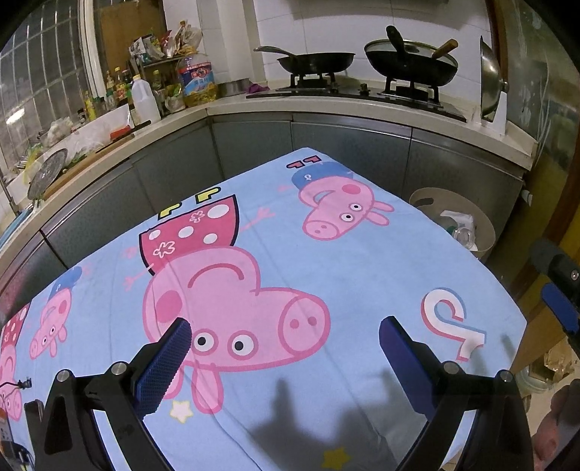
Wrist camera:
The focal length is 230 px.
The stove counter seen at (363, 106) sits 539 millimeters from the camera.
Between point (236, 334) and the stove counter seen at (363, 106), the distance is 612 millimeters.
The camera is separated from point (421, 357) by 70 millimeters.
